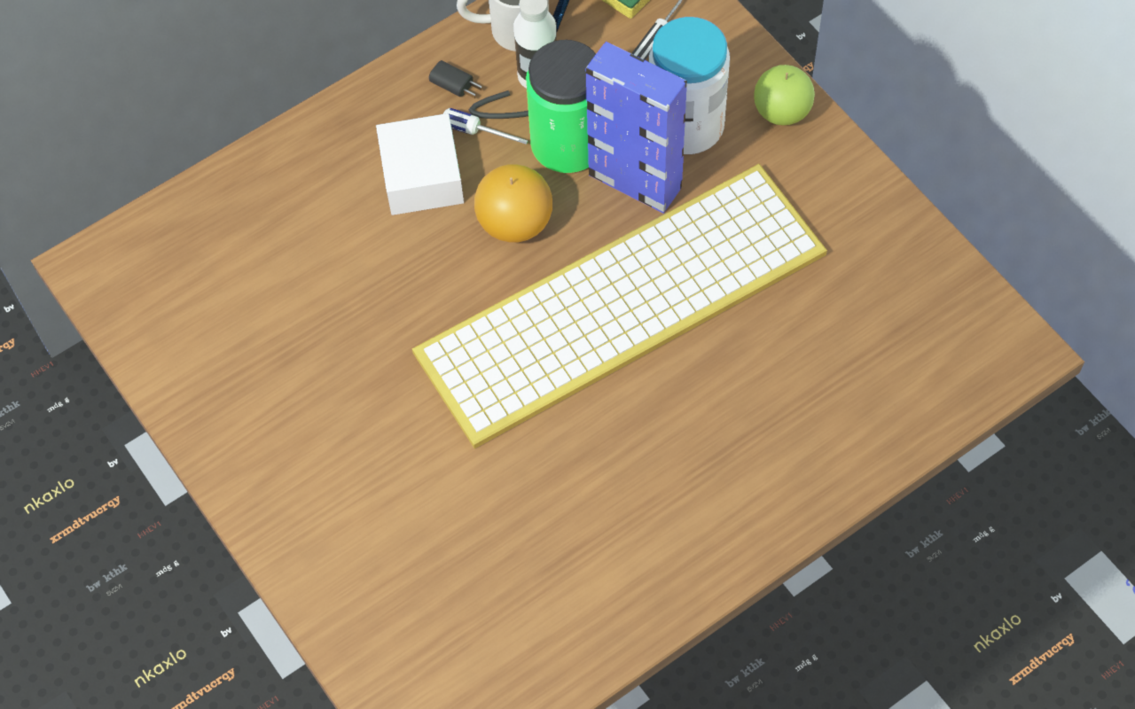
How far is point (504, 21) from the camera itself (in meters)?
2.181

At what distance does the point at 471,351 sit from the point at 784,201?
379 millimetres

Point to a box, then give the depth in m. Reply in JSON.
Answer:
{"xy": [419, 164], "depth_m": 2.098}

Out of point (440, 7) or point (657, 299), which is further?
point (440, 7)

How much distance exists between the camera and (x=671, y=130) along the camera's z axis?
1993 mm

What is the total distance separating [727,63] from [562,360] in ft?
1.176

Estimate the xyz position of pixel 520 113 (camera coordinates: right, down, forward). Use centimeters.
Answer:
(-5.2, -26.8, 217.7)

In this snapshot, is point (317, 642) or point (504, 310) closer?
point (317, 642)

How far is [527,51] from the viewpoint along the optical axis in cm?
213.6

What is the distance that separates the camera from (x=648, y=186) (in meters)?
2.089

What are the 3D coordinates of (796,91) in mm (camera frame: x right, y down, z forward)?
(249, -286, 2120)

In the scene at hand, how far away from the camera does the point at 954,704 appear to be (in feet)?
8.453

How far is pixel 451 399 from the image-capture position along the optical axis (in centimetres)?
200.6

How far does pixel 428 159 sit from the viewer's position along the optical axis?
2.101 metres

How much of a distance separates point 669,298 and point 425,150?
31.1 cm

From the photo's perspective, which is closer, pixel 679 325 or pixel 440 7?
pixel 679 325

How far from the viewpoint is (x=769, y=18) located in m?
3.102

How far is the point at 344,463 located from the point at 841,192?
615 millimetres
